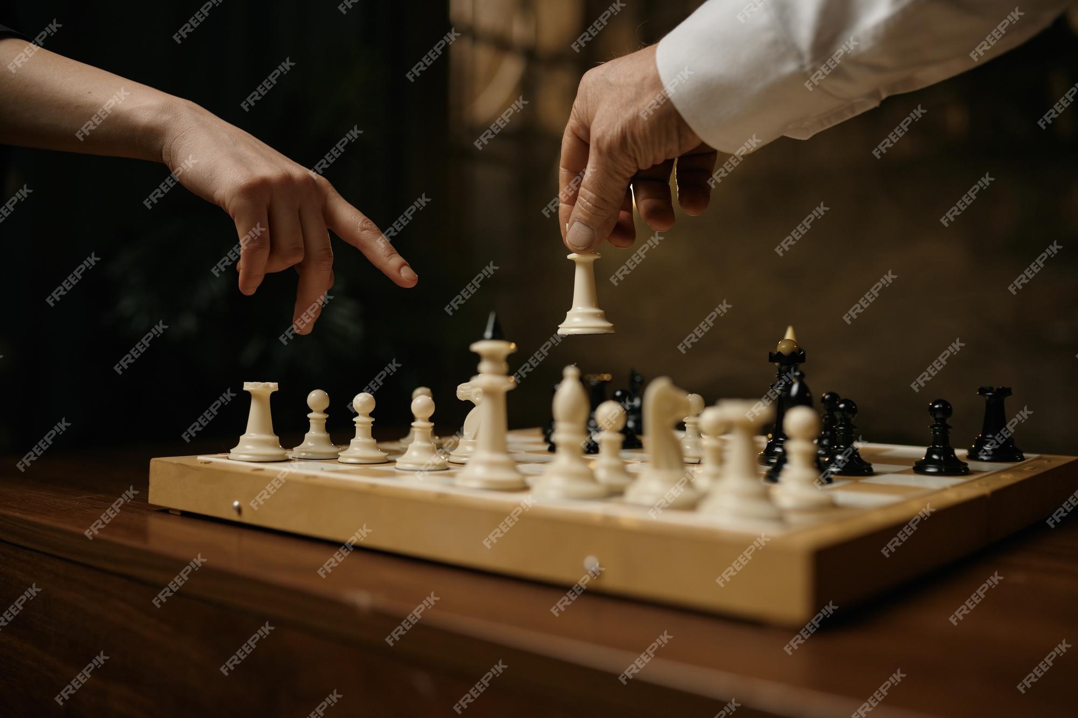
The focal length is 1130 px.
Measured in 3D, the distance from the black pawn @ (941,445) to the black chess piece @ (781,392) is 10.5 cm.
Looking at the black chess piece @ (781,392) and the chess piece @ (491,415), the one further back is the black chess piece.
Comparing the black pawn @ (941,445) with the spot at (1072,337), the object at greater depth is the spot at (1072,337).
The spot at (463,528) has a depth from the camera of 58.0 cm.
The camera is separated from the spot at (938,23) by 65.4 cm.
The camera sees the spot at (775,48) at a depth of 68.6 cm.
